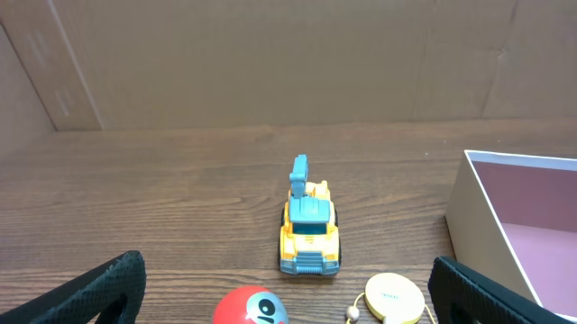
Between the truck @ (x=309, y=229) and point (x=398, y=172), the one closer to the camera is the truck @ (x=309, y=229).
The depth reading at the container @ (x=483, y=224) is 245 mm.
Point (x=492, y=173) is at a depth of 312 mm.
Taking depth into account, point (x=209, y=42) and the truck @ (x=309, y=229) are 422 mm apart.
